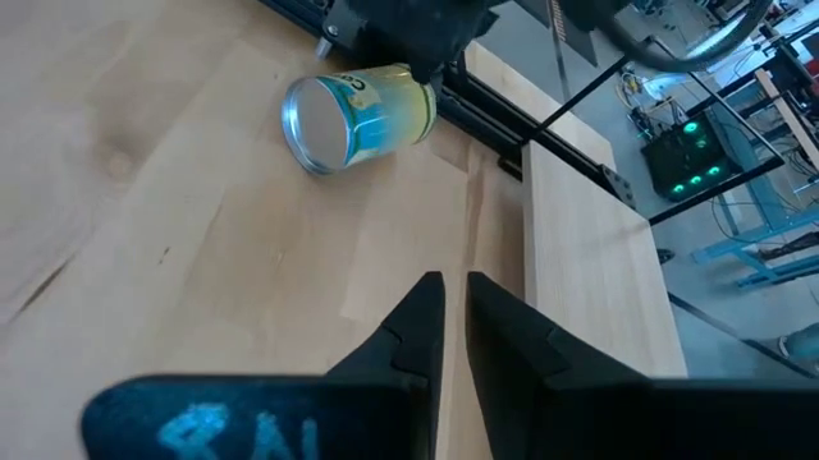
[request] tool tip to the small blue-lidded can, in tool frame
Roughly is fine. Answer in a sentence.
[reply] My fingers reach the small blue-lidded can once I move 4 centimeters to the left, 3 centimeters up and 18 centimeters forward.
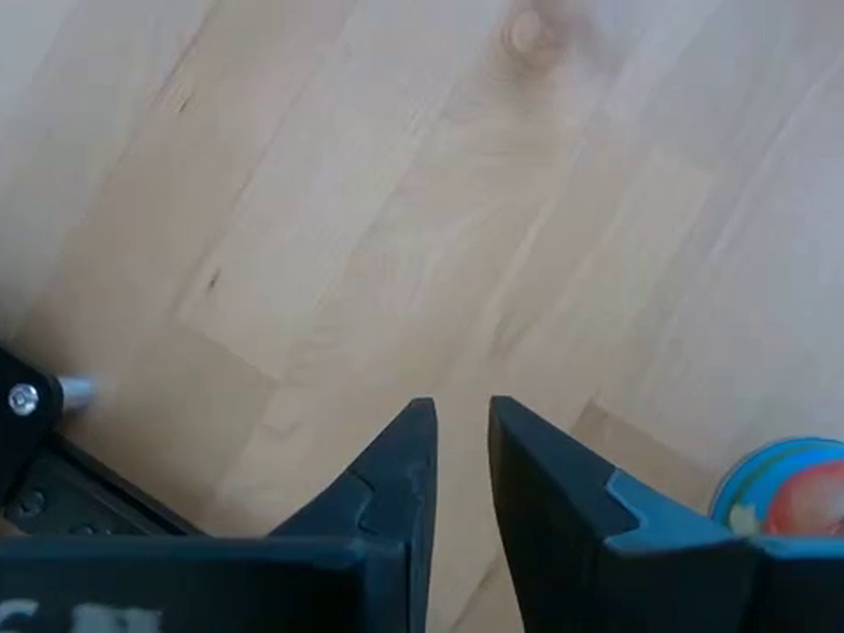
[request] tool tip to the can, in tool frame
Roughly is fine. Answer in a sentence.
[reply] My fingers reach the can once I move 10 centimeters to the right, 4 centimeters down and 4 centimeters forward.
